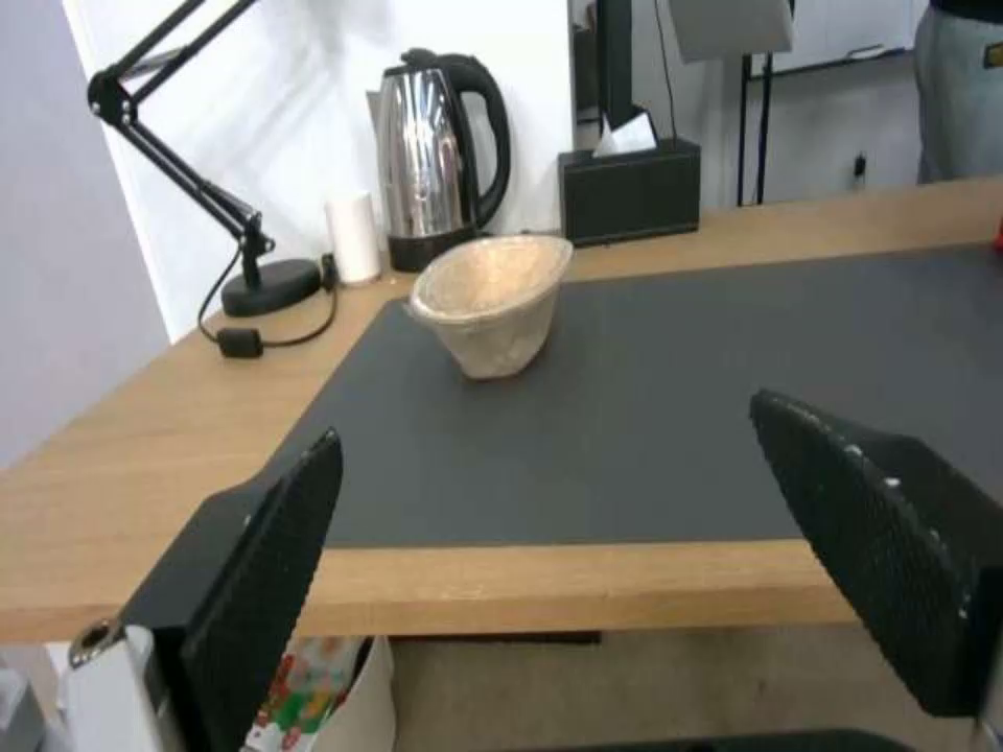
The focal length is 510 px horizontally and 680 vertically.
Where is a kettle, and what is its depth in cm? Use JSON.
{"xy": [437, 207], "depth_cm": 75.4}
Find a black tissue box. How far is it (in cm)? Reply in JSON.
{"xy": [643, 194], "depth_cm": 75.4}
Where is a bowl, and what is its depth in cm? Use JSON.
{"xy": [496, 325], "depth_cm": 40.2}
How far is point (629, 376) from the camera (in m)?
0.438
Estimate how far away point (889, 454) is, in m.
0.088
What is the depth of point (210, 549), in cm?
8.3
